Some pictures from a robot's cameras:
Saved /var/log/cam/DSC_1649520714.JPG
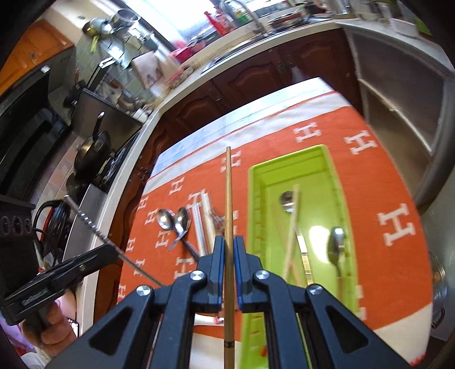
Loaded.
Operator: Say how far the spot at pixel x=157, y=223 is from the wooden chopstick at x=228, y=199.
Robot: roughly 0.343 metres
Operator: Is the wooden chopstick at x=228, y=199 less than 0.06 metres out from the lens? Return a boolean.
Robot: false
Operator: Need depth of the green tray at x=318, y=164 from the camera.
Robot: roughly 0.230 metres
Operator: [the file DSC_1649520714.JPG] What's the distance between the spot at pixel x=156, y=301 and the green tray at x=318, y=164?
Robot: roughly 0.254 metres
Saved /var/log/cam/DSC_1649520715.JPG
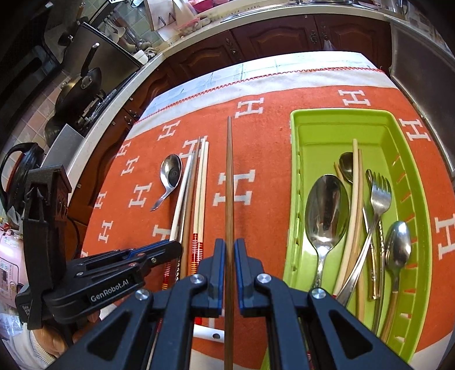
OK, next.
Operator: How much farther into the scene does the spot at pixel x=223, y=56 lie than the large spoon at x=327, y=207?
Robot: roughly 0.543 metres
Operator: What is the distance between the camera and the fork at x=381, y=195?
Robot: roughly 0.107 metres
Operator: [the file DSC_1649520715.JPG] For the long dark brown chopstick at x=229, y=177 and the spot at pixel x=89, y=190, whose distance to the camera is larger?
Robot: the spot at pixel x=89, y=190
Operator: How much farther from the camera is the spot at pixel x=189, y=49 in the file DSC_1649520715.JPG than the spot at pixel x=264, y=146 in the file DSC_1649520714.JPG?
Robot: 0.299 metres
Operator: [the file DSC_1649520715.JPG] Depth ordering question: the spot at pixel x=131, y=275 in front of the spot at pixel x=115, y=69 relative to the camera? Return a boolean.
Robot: true
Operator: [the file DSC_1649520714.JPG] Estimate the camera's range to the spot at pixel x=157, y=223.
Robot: roughly 0.423 metres
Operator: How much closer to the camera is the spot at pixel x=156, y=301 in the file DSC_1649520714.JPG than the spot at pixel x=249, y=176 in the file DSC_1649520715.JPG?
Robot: 0.139 metres
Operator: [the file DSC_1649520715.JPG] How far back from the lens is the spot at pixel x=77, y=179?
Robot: roughly 0.353 metres
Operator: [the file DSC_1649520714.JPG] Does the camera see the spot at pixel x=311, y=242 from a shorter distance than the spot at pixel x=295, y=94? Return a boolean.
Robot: true
